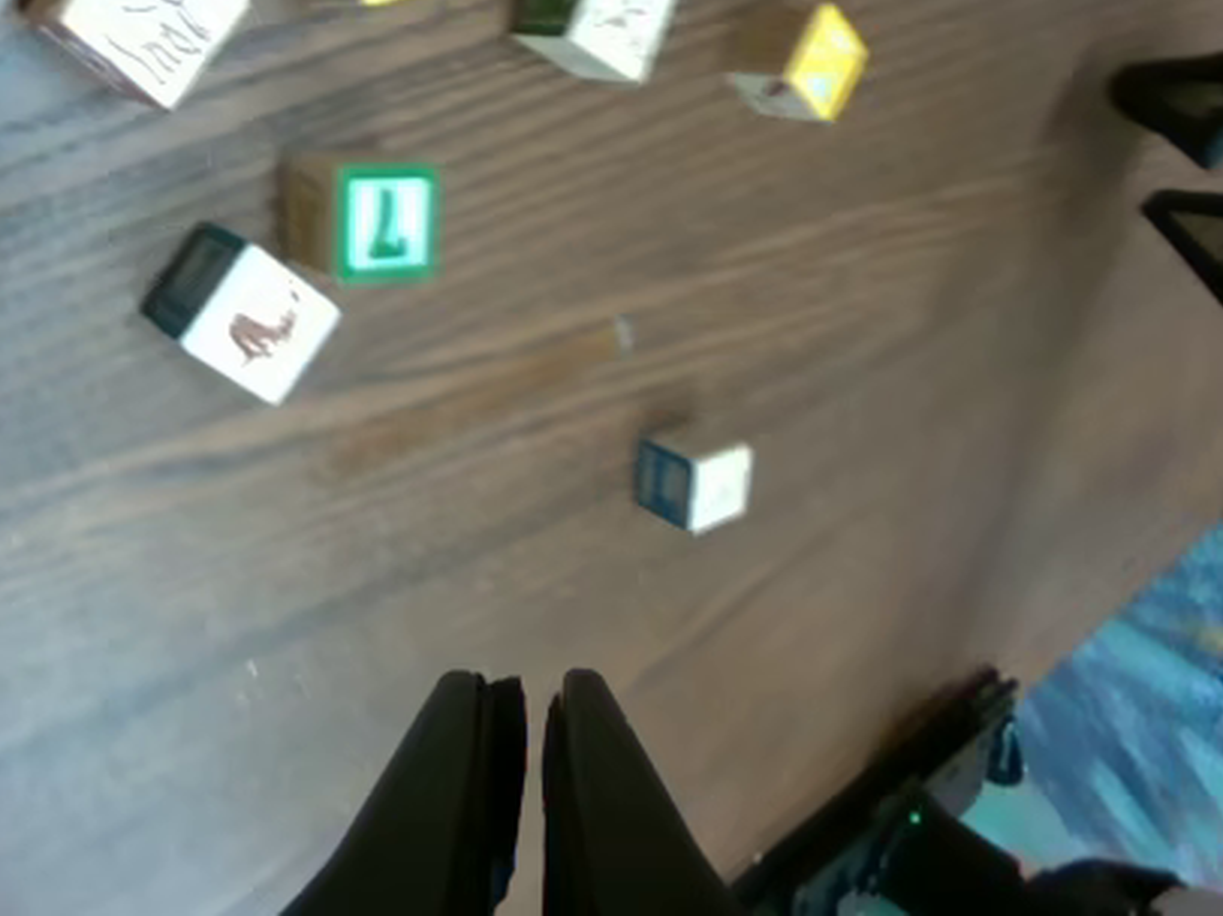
- Measured side to side, is the yellow-faced cube at <799, 55> larger than 28mm? Return a boolean.
- true
- camera to the yellow-faced cube at <799, 55> distance pls
- roughly 326mm
